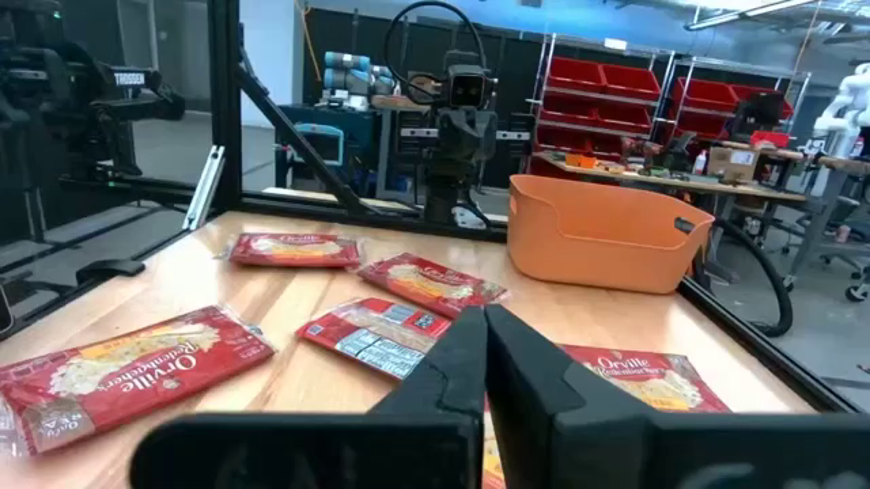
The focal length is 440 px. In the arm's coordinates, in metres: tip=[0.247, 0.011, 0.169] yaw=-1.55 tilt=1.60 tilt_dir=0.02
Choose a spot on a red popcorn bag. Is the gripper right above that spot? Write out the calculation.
Red popcorn bag: pixel (79, 389)
Spot straight below the gripper: below the image
Gap right in the image ~ -0.235 m
Gap up in the image ~ 0.150 m
Image right, in the arm's axes = (cos(yaw), sin(yaw)) = (cos(-1.55), sin(-1.55)) = (0.021, -1.000)
Image up, in the arm's axes = (-sin(yaw), cos(yaw)) = (1.000, 0.021)
Move = gap right * image right + gap up * image up = -0.235 * (0.021, -1.000) + 0.150 * (1.000, 0.021) = (0.145, 0.238) m
Goal = tip + move = (0.247, 0.011) + (0.145, 0.238) = (0.392, 0.249) m
Length of the move = sqrt(0.145**2 + 0.238**2) = 0.279 m
Lined up (within 0.02 m)? 0.279 >= 0.02, so no
